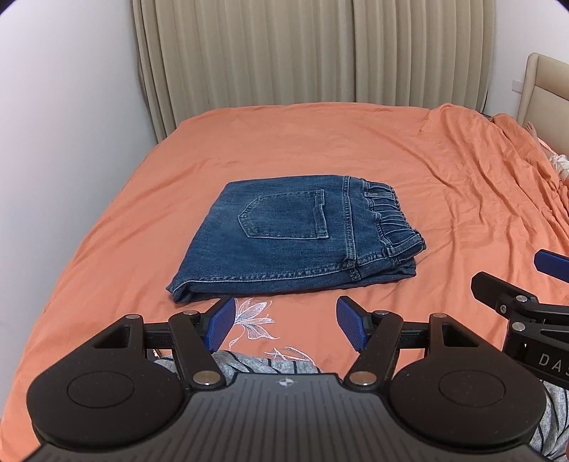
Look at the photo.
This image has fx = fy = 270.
<question>depth of the spot at pixel (103,162)</question>
<answer>approximately 111 cm</answer>
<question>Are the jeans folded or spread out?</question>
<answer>The jeans are folded.</answer>
<question>Depth check: which is nearer the camera, the spot at pixel (202,406) or the spot at pixel (119,216)?</question>
<answer>the spot at pixel (202,406)</answer>
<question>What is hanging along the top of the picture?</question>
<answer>It is a beige curtain.</answer>
<question>Say the depth of the pants near (295,242).</question>
<answer>approximately 38 cm</answer>
<question>Could you estimate how far the orange bed near (409,171) is from the camera?</question>
<answer>approximately 61 cm</answer>
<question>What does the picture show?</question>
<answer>A black and blue robot gripper reaches over a bed with an orange cover, where a pair of dark blue jeans lies in front of a beige curtain.</answer>
